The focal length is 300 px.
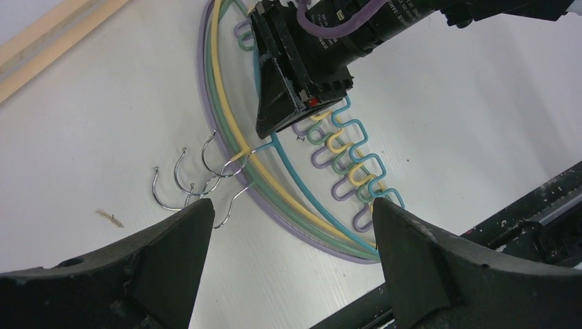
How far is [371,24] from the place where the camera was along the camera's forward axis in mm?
211

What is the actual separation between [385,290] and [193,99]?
1.085 feet

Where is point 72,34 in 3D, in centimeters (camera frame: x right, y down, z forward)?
(-22.9, -13.4, 30.0)

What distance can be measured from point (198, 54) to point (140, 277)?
32.6 centimetres

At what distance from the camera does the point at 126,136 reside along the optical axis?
1.037 ft

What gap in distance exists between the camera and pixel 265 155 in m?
0.35

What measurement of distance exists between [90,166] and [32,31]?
13.2cm

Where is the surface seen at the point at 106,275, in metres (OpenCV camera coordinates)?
(-0.041, 0.024, 0.064)

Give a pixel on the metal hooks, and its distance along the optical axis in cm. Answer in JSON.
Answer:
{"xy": [205, 184], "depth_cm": 32.9}

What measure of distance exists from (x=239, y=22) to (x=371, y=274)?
1.173ft

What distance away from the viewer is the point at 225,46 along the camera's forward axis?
1.189 ft

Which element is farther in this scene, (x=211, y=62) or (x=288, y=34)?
(x=211, y=62)

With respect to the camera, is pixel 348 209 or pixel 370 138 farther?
pixel 370 138

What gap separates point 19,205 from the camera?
281 mm

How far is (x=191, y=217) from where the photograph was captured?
11.6 cm

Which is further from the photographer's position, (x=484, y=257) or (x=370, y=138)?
(x=370, y=138)

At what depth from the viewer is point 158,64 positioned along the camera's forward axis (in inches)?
13.24

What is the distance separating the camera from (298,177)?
34.8cm
